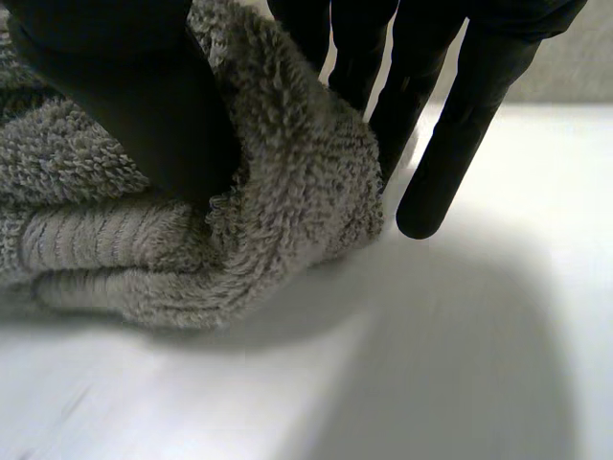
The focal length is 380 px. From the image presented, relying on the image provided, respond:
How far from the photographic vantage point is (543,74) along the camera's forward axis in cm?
54.9

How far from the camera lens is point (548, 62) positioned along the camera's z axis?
54.1 cm

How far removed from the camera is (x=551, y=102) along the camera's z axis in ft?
1.82

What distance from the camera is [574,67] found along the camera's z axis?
20.75 inches

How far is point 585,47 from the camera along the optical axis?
1.683 ft
